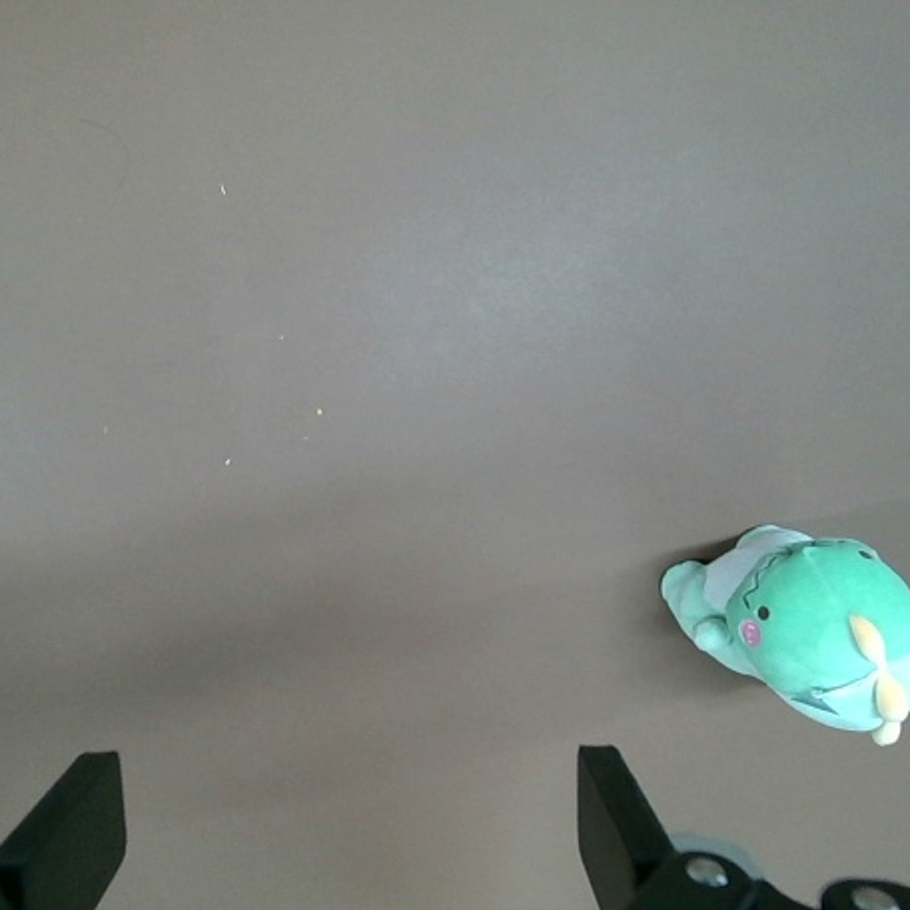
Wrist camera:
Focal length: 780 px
the green plush toy camera range (cm)	43.5
the green plush toy left or right of hand	right
